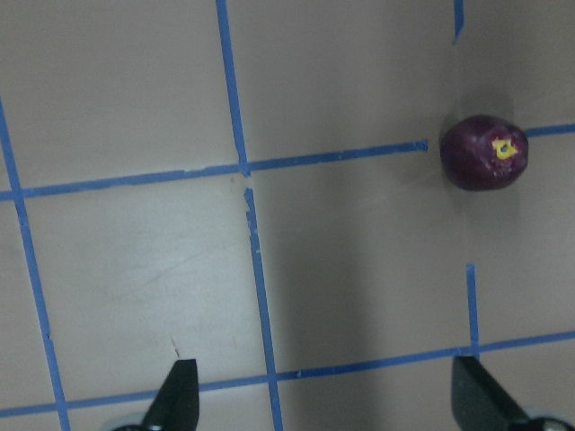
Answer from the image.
The point at (153, 245): more than 90 centimeters from the lens or not? Return a boolean. False
Which is nearer to us in this shot, the point at (520, 415) or the point at (431, 269)? point at (520, 415)
In this picture, how far from the camera is the point at (558, 284), in cm? Leave out the unit. 48.1
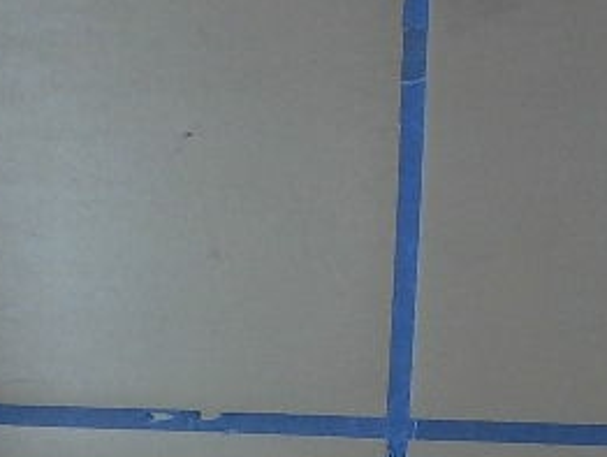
The point at (483, 56): more than 74 centimeters from the lens or not? Return a boolean. False
In this picture, how far from the camera is the point at (355, 15), in cm? Leave out the unit. 43.4
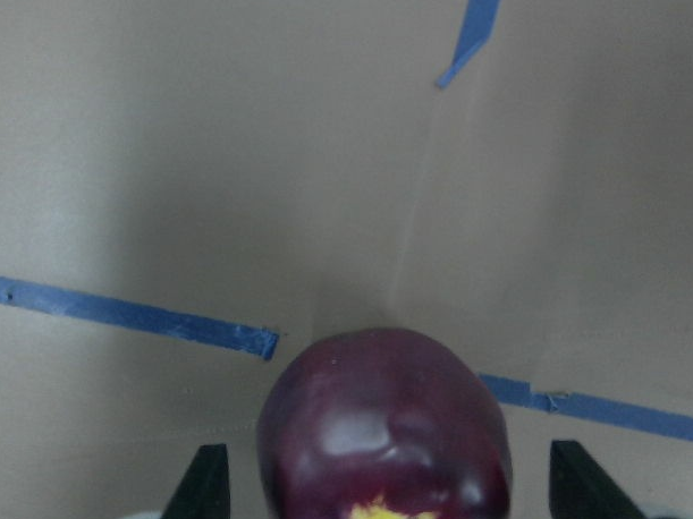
The point at (14, 171): more than 9 centimeters from the lens or not? Return a boolean. True
In this picture, how far from the camera is the point at (61, 172), in cm? Leave out the unit. 17.6
